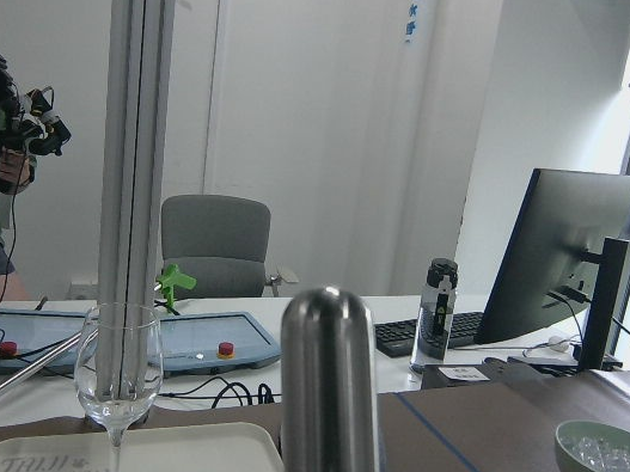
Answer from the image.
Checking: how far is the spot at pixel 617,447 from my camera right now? 0.691 meters
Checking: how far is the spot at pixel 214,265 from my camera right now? 2.391 meters
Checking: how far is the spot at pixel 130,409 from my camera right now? 0.484 meters
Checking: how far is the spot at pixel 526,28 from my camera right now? 2.499 meters
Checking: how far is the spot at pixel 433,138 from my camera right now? 2.757 meters
